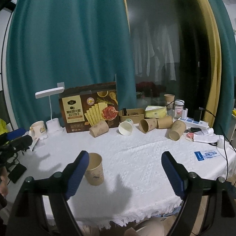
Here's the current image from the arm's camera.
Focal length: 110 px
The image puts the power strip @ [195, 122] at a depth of 536 mm.
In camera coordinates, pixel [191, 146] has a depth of 403 mm.
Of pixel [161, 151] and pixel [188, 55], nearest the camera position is pixel [161, 151].
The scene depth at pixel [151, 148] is 447 mm.
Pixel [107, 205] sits 228 mm from the camera.
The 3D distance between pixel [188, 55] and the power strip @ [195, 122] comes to 930 mm.
